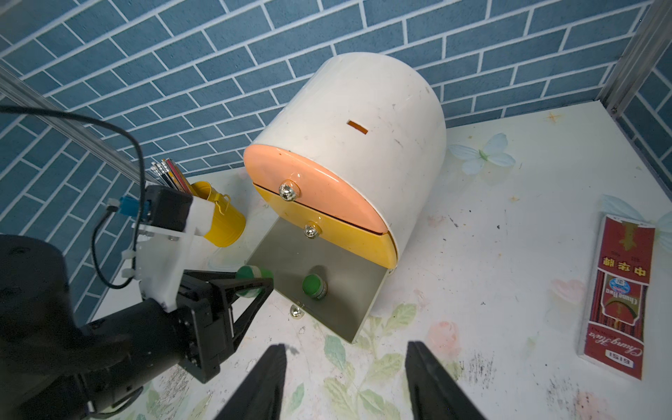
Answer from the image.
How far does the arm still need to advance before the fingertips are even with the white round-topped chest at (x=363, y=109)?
20.8cm
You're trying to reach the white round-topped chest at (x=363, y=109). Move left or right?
right
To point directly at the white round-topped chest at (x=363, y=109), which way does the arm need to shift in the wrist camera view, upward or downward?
up
